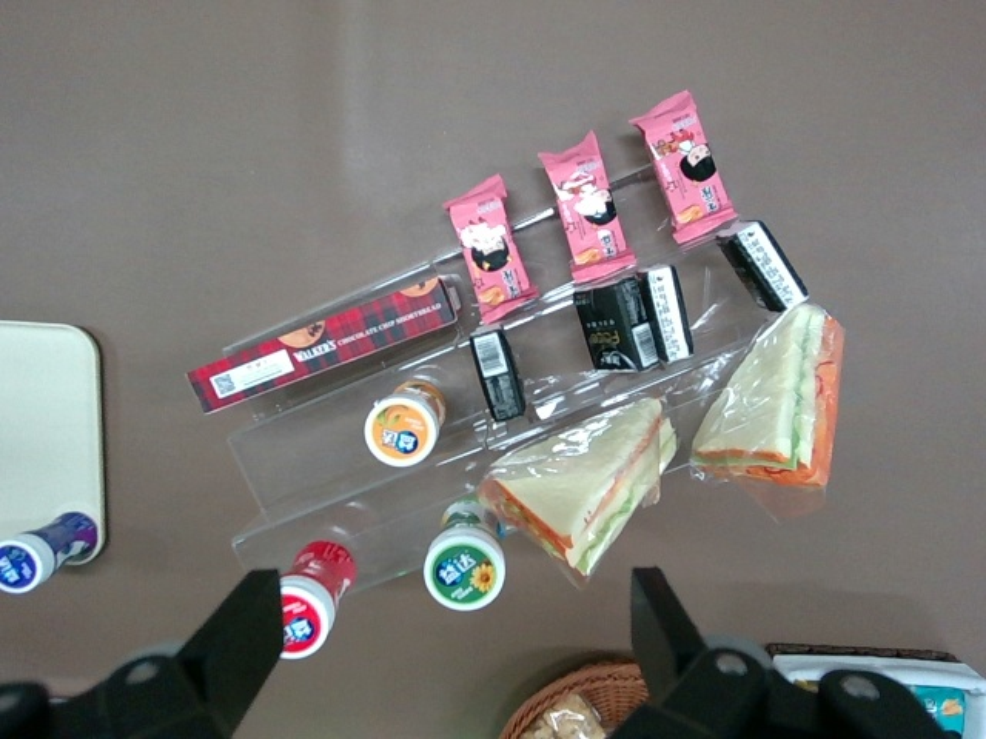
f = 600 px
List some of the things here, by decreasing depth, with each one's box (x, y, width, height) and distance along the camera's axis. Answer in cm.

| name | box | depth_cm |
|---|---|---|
| white plastic tray | [0, 322, 105, 243] | 63.6 |
| brown wicker basket | [499, 660, 150, 79] | 61.8 |
| clear plastic display stand | [226, 168, 543, 422] | 61.0 |
| pink snack packet | [444, 174, 94, 149] | 53.3 |
| pink snack packet | [630, 91, 106, 154] | 52.0 |
| pink snack packet | [539, 131, 97, 152] | 51.8 |
| red plaid cookie box | [186, 279, 270, 134] | 50.0 |
| small black box | [470, 329, 55, 93] | 46.8 |
| small black box | [573, 276, 85, 95] | 46.5 |
| small black box | [639, 265, 54, 98] | 45.6 |
| small black box | [716, 222, 93, 91] | 44.9 |
| white bottle green lid | [424, 527, 81, 84] | 39.8 |
| wrapped sandwich | [479, 397, 199, 185] | 38.6 |
| wrapped sandwich | [692, 303, 151, 185] | 36.6 |

